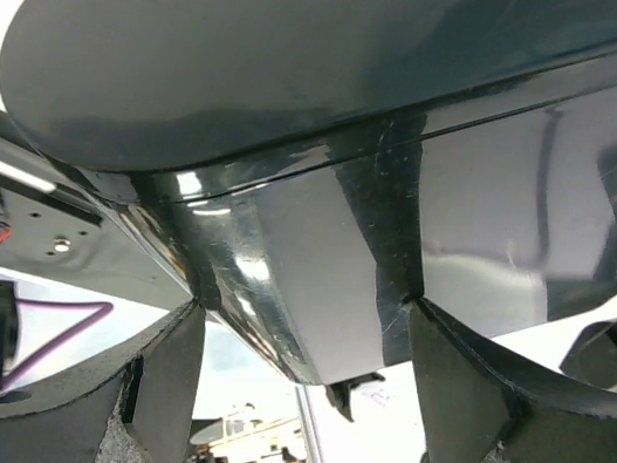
<question>The point at (416, 354) and the point at (598, 367): which of them is farther from the lens?
(A) the point at (598, 367) (B) the point at (416, 354)</question>
<answer>A</answer>
<question>The point at (511, 70) and the point at (512, 251): which of them is farther from the lens?
(A) the point at (511, 70) (B) the point at (512, 251)</question>
<answer>B</answer>
<question>What distance is the point at (609, 109) from the camera at?
(A) 0.057 m (B) 0.037 m (C) 0.088 m (D) 0.024 m</question>
<answer>C</answer>
<question>The point at (512, 251) from the point at (416, 354), distance?
(A) 0.041 m (B) 0.026 m</question>
<answer>A</answer>
<question>Give me the range from the camera to the point at (456, 135).
(A) 0.086 m (B) 0.052 m</question>
<answer>A</answer>
<question>What's the z-distance of the point at (516, 35) from the camera?
(A) 0.140 m (B) 0.250 m (C) 0.044 m (D) 0.079 m</question>
<answer>D</answer>
<question>The point at (598, 367) to the point at (456, 135), how far?
(A) 0.213 m (B) 0.150 m (C) 0.431 m (D) 0.303 m</question>
<answer>D</answer>
<question>Give an estimate of the distance between the point at (511, 70) and the point at (609, 109).
(A) 0.006 m (B) 0.013 m (C) 0.027 m</question>
<answer>C</answer>
